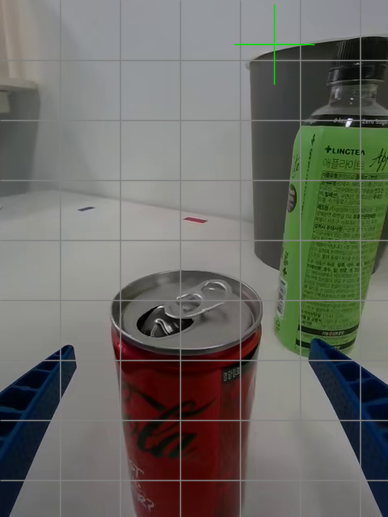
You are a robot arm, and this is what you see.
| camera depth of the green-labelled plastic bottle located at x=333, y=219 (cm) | 19.2 |
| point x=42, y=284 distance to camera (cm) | 34.8 |
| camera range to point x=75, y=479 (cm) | 15.5 |
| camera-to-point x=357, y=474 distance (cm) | 15.7 |
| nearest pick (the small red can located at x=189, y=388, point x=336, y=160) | small red can located at x=189, y=388 |
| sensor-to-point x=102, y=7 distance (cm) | 59.7 |
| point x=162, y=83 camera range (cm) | 57.9 |
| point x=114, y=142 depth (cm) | 69.4 |
